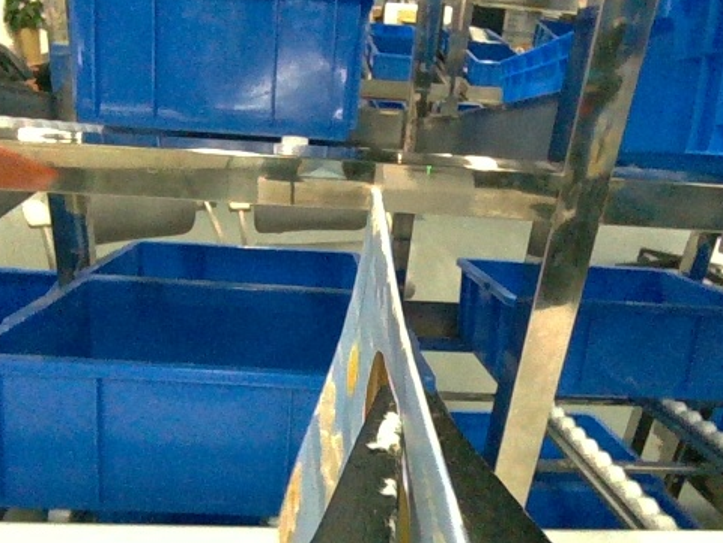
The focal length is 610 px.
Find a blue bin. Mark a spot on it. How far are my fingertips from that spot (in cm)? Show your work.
Where the fingertips would meet: pixel (398, 408), depth ~ 10.0 cm
Blue bin: pixel (278, 75), depth ~ 68.8 cm
Ahead = object depth - fingertip depth = 68.8 - 10.0 = 58.8 cm
Right of the fingertips ~ -8.4 cm
Down from the fingertips ~ -24.5 cm
Total distance = sqrt(ahead**2 + right**2 + down**2) = sqrt(58.8**2 + (-8.4)**2 + (-24.5)**2) = 64.3 cm
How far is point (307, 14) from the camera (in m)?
0.671
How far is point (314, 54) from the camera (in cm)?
68.5
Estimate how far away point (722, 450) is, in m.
0.886
